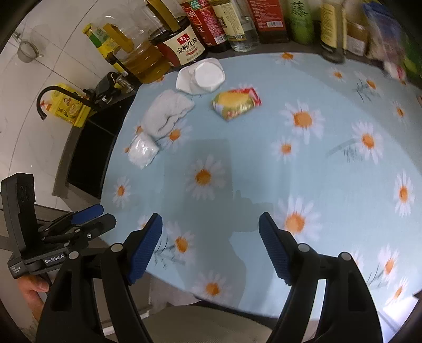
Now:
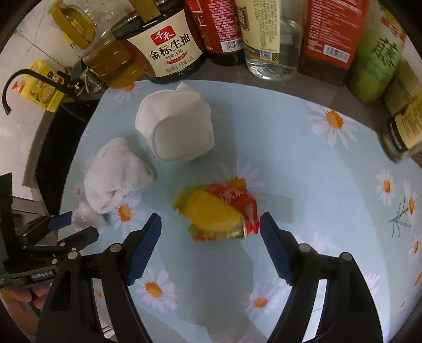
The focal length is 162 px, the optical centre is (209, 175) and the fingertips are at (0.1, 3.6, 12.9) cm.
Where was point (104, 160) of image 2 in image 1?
[162, 98]
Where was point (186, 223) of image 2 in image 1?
[220, 109]
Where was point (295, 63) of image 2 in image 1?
[257, 39]
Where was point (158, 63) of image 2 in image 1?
[182, 55]
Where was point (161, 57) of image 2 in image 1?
[184, 51]
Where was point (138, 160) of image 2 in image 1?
[184, 95]
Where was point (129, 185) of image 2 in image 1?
[179, 109]
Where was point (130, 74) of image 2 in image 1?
[157, 73]
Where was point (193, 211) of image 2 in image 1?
[222, 99]
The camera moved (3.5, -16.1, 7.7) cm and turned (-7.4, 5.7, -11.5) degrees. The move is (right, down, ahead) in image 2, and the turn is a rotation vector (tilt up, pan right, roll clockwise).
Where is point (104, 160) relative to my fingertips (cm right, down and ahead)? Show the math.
Same point in image 1: (162, 98)
Lens distortion: too large to triangulate
Depth by eye ≈ 14.0 cm
Right of the camera ≈ -10.6 cm
Down from the camera ≈ -1.4 cm
Offset = (right, down, depth) − fingertips = (-10.6, -1.4, 14.0) − (0.1, 3.6, 12.9) = (-10.7, -5.0, 1.1) cm
Between the fingers? no
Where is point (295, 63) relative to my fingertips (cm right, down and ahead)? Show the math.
Same point in image 1: (257, 39)
Lens distortion: too large to triangulate
Depth by eye ≈ 13.0 cm
Right of the camera ≈ 9.6 cm
Down from the camera ≈ -12.5 cm
Offset = (right, down, depth) − fingertips = (9.6, -12.5, 13.0) − (0.1, 3.6, 12.9) = (9.5, -16.1, 0.1) cm
Between the fingers? no
